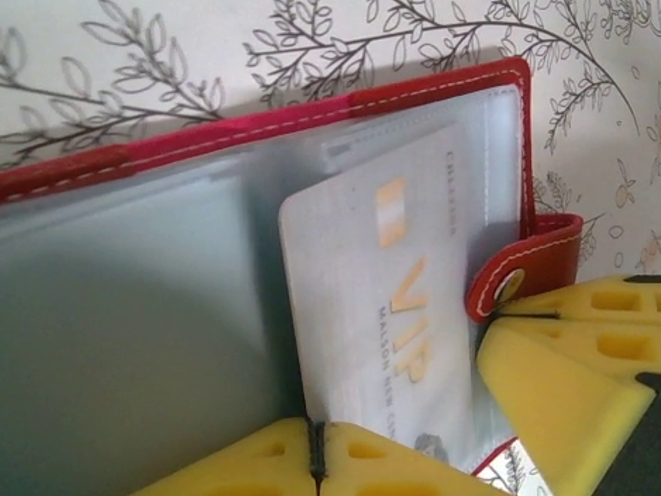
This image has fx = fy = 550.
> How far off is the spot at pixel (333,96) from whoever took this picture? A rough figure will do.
I'd say 10 cm.
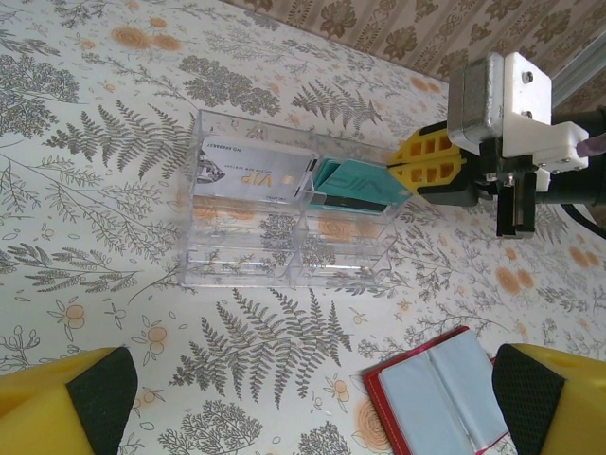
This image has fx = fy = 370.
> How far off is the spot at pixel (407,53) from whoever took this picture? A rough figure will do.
I'd say 73 cm.
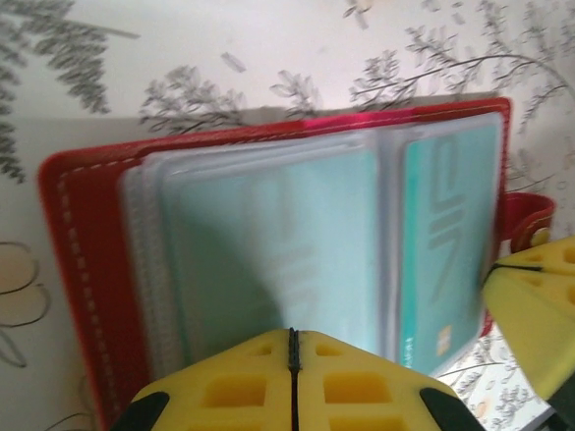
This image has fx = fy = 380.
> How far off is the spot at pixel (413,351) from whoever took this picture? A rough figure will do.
I'd say 13 cm.
